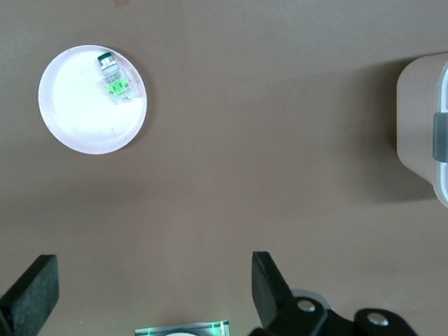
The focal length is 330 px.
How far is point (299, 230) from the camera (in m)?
0.62
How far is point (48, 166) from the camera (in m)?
0.60
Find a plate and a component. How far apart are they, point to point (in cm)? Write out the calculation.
Plate: pixel (86, 110), depth ≈ 57.6 cm
Component: pixel (114, 80), depth ≈ 53.4 cm
Offset in the image plane ≈ 7.3 cm
Depth offset = 57.6 - 53.4 = 4.2 cm
Total distance = √(offset in the image plane² + depth offset²) = √(7.3² + 4.2²) = 8.4 cm
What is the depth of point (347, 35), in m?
0.54
